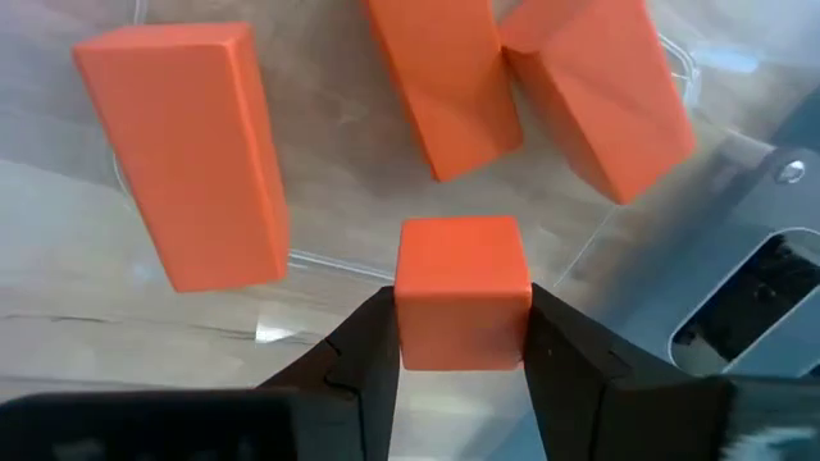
the block at pixel <463, 274> - width: 2.8 cm
